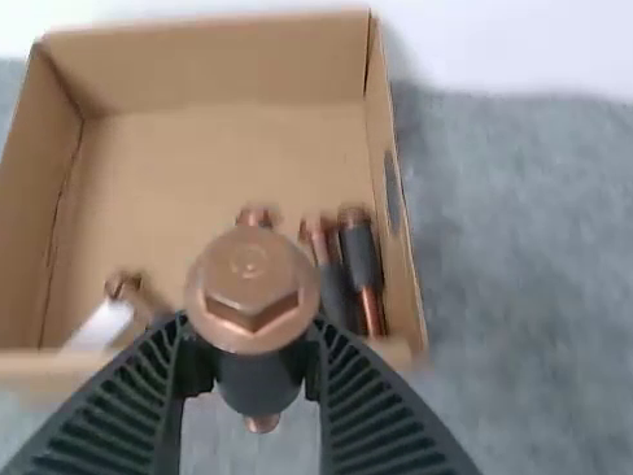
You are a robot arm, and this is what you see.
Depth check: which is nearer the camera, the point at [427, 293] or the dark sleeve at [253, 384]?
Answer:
The dark sleeve at [253, 384]
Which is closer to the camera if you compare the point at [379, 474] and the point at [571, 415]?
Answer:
The point at [379, 474]
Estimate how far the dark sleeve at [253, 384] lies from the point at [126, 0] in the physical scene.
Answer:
33 cm
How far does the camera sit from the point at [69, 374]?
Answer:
24 cm
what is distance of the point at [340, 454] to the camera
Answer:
9 cm
